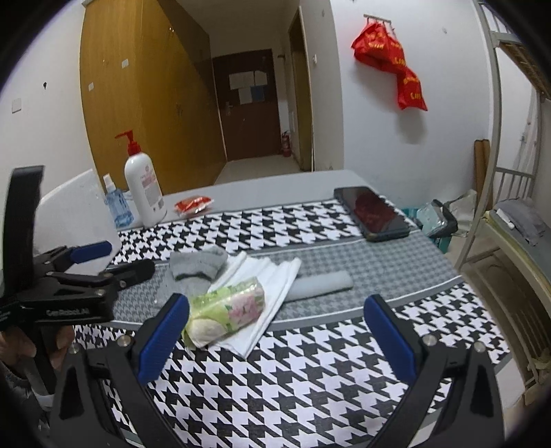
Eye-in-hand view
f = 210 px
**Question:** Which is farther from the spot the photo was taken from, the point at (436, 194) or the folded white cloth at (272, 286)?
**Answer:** It's the point at (436, 194).

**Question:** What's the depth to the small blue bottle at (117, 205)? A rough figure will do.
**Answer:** Depth: 15 inches.

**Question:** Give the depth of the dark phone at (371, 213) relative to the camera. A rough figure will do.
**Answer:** That's 12 inches.

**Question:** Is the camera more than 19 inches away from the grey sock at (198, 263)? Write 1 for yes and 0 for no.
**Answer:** 0

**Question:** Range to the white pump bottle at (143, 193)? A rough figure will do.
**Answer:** It's roughly 13 inches from the lens.

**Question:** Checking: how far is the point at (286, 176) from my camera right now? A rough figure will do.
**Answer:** 20 inches from the camera.

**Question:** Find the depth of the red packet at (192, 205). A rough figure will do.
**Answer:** Approximately 15 inches.

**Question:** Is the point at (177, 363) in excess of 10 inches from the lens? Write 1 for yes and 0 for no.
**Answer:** 0

